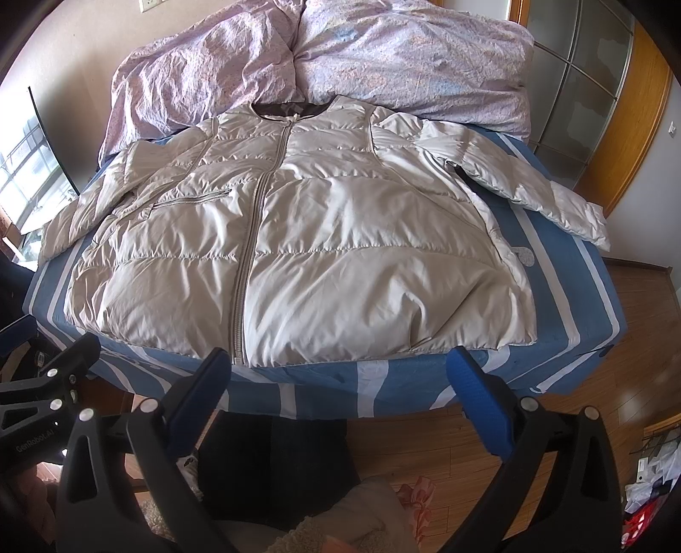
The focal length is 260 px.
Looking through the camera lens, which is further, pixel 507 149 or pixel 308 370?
pixel 507 149

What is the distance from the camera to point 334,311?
0.186m

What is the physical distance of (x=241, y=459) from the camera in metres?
0.336

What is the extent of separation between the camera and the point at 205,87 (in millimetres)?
413

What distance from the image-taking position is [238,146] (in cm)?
37.9

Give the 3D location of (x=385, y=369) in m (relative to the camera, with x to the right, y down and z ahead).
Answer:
(0.042, 0.083, 0.226)

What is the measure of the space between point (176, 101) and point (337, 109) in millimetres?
395

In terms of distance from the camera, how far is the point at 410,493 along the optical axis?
0.370 meters

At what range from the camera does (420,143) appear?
34.2 cm

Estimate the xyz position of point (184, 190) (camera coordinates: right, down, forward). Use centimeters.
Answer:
(-19.9, -11.3, 28.1)

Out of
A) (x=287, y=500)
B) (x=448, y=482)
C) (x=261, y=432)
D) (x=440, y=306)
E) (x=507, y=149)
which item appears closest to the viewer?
(x=440, y=306)

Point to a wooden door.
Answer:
[630,106]

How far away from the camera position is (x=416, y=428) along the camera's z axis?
0.679 metres

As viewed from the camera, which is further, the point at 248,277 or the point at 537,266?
the point at 537,266

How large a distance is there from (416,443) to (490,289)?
67.2 centimetres

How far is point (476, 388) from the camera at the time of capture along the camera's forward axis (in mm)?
79

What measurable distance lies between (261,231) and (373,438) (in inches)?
27.47

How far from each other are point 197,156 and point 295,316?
359mm
